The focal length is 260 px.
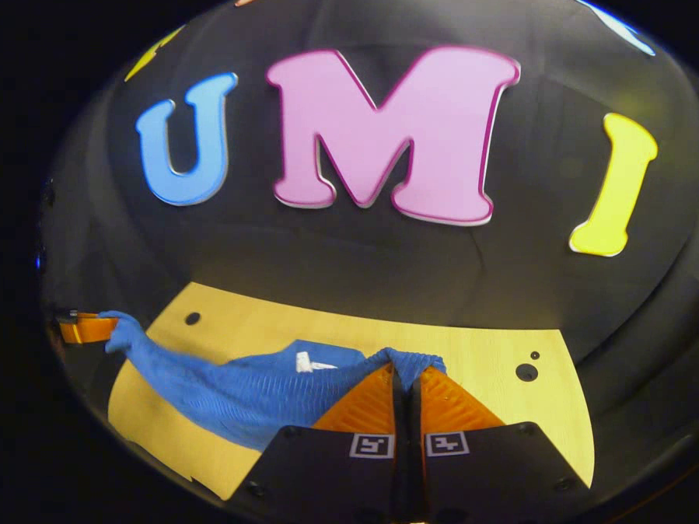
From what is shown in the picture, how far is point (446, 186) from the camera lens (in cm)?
31.9

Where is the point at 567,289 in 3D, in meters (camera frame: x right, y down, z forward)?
(0.460, 0.069, 0.373)

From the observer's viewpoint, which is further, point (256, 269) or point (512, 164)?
point (256, 269)

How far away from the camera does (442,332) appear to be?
20.71 inches

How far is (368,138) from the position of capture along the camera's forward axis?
0.304 m

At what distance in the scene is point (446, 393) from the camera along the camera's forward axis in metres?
0.092

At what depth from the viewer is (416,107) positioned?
0.838ft

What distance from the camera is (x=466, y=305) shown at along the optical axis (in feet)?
1.567

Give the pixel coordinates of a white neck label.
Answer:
(305, 363)

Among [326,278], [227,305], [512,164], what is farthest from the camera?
[227,305]

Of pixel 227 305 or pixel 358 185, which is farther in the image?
pixel 227 305

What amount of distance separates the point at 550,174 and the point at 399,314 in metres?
0.449

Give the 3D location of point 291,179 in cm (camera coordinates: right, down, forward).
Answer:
(-10.1, -15.1, 37.9)

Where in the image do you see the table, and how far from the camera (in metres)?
[536,403], 0.309 metres

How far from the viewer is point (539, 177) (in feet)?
0.859

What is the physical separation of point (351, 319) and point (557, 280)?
1.571ft

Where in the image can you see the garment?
(253, 394)

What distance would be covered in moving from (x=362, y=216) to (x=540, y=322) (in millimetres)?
514

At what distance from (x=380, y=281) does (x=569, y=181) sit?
40.4 cm

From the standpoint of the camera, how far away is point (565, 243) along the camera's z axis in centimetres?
31.1
